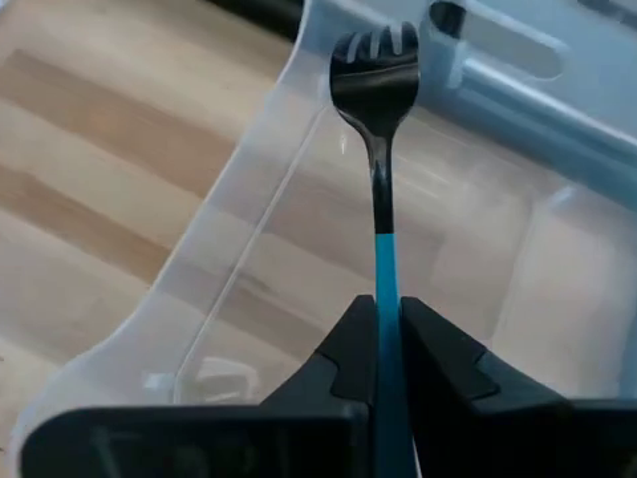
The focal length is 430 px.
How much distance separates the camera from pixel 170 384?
179 millimetres

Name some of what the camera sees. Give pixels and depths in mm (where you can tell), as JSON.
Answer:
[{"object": "teal-handled fork", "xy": [381, 173], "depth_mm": 99}, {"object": "clear bin", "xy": [556, 266]}]

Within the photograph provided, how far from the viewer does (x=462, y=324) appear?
0.626ft

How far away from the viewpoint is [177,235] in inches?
7.77

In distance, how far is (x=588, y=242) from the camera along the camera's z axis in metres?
0.204

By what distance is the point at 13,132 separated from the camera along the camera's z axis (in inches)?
8.16

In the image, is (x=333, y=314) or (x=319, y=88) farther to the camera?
(x=319, y=88)

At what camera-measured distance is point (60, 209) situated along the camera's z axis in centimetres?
19.8

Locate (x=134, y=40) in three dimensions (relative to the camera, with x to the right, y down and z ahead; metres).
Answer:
(-0.093, -0.100, 0.225)

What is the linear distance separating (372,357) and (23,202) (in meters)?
0.191

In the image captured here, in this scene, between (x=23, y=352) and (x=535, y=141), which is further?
(x=535, y=141)

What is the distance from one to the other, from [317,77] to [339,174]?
5.5cm

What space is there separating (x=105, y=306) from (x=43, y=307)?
0.080 ft

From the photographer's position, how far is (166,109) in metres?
0.215

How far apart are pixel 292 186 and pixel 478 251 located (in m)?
0.094

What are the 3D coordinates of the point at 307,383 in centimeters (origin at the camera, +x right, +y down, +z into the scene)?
(-0.2, 2.1, 6.4)

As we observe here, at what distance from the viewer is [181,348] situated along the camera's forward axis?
7.22 inches
